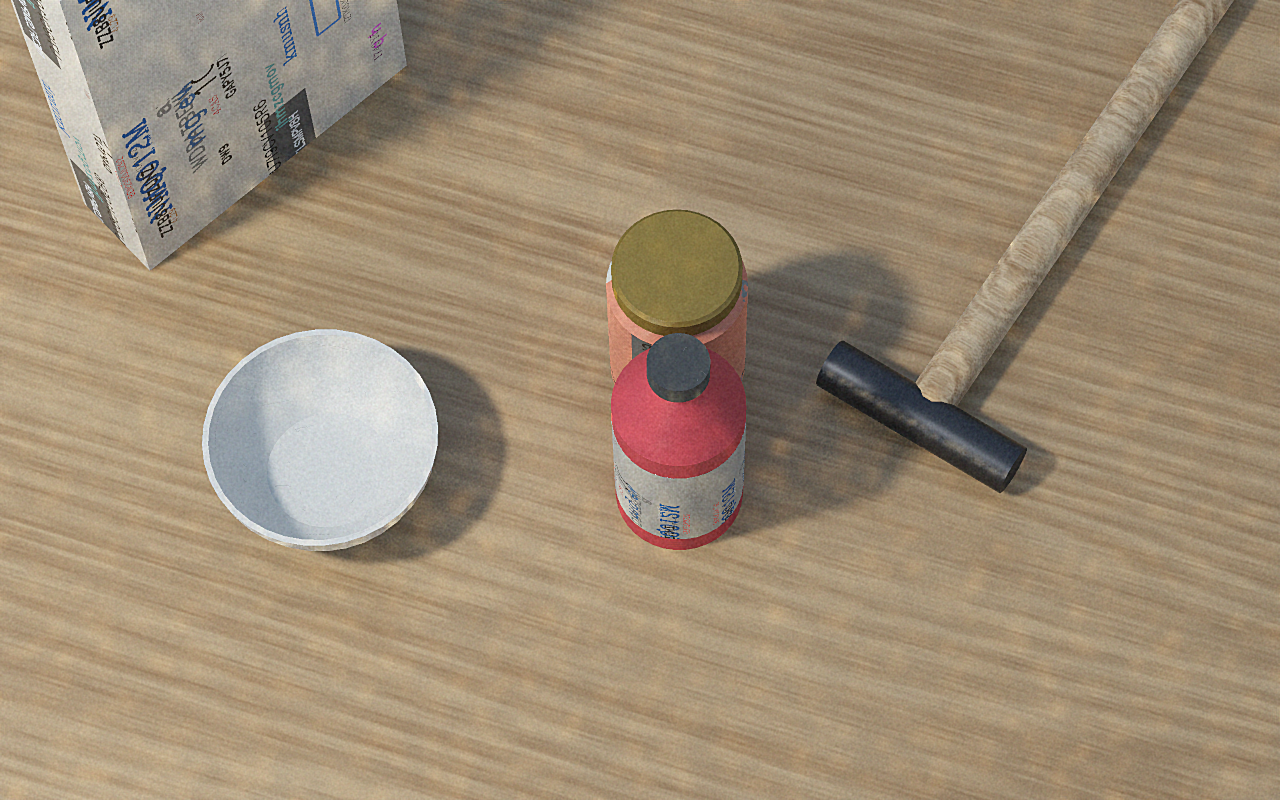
Q1. So how far away from us is the surface at [329, 379] in this picture?
A1. 6 ft

Q2. Looking at this photo, what's the depth of the jar near [676, 287]?
A2. 5 ft

Q3. Give me the depth of the bottle near [678, 443].
A3. 5 ft

Q4. Camera-to-surface at [639, 630] range?
A4. 5 ft

Q5. From where this photo was taken, how far away is the bowl near [320, 439]?
A5. 6 ft

